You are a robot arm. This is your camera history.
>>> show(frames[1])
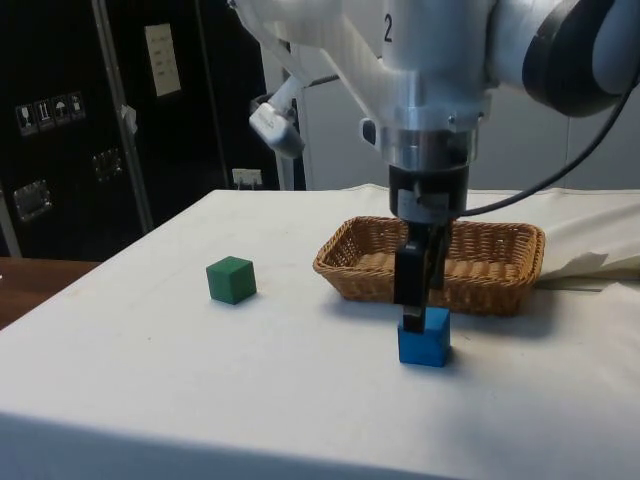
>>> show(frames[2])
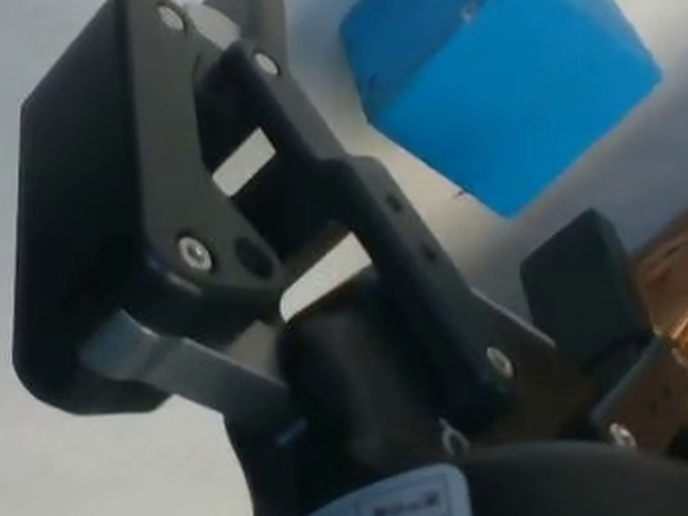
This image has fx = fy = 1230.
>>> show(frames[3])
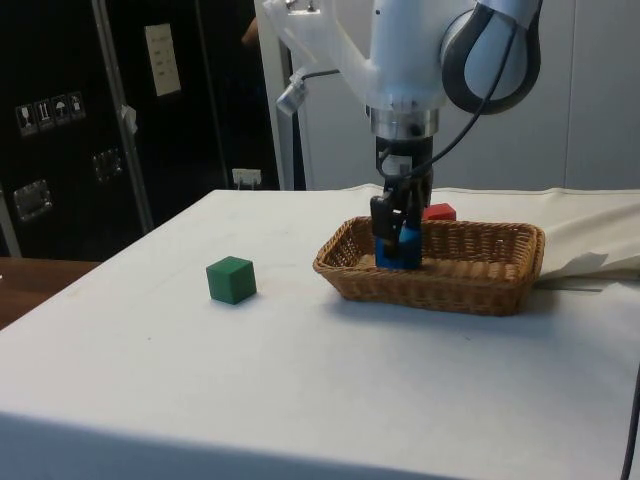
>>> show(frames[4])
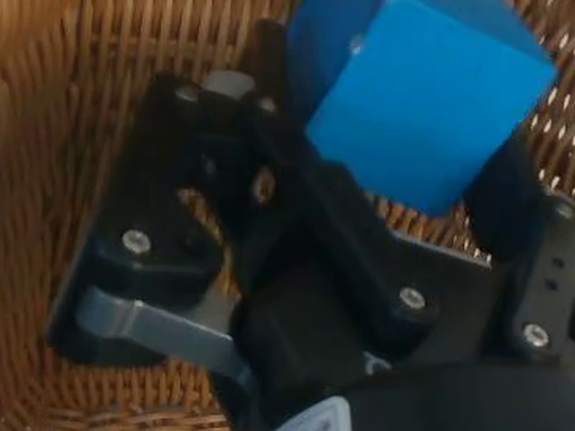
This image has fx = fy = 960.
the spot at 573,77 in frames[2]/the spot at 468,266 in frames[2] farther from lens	spot at 468,266 in frames[2]
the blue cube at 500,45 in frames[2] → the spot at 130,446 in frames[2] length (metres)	0.20
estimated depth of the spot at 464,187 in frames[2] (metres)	0.30
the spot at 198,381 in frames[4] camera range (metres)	0.36
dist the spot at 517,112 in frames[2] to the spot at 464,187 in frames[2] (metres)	0.02
